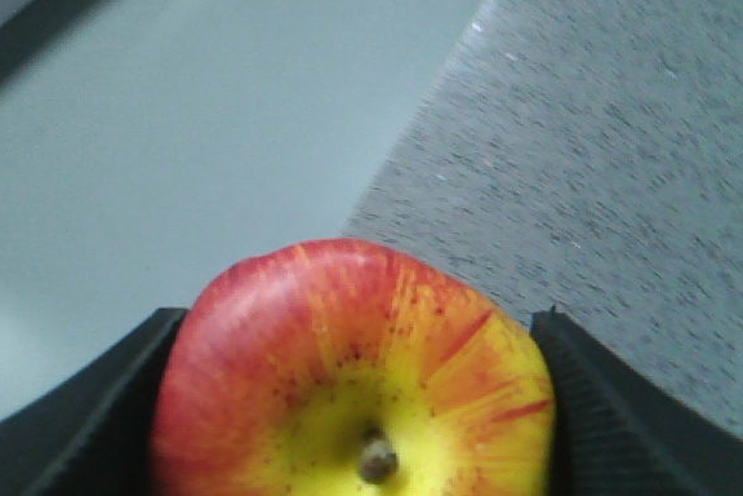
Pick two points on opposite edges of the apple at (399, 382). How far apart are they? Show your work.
Actual size ≈ 5.8 cm
Edge pixels: (161, 382), (550, 382)
Size in the image = 550 - 161 = 389 px
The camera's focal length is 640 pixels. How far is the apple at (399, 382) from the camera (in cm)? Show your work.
Depth = focal length * actual size / size in the image = 640 * 5.8 / 389 = 9.5 cm
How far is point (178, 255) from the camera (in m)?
1.317
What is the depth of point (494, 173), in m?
0.357
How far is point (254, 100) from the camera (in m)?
1.555
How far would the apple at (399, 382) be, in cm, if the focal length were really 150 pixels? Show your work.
Depth = focal length * actual size / size in the image = 150 * 5.8 / 389 = 2.2 cm
